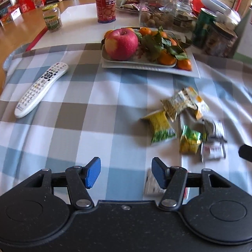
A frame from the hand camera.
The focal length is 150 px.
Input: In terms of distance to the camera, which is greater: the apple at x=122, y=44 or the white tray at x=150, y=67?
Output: Of the apple at x=122, y=44 and the white tray at x=150, y=67, the one with the larger depth is the white tray.
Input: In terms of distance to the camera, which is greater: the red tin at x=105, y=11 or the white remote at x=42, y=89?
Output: Of the red tin at x=105, y=11 and the white remote at x=42, y=89, the one with the larger depth is the red tin.
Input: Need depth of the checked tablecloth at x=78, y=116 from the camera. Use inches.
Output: The distance from the camera to the checked tablecloth at x=78, y=116 is 11.3 in.
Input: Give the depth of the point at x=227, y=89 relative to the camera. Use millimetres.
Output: The z-distance from the camera to the point at x=227, y=89 is 321 mm.
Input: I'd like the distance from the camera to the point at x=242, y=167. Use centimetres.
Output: From the lens, the point at x=242, y=167 is about 23.7 cm away.
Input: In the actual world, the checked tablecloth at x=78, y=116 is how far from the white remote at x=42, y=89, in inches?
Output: The actual distance between the checked tablecloth at x=78, y=116 and the white remote at x=42, y=89 is close to 4.6 in.
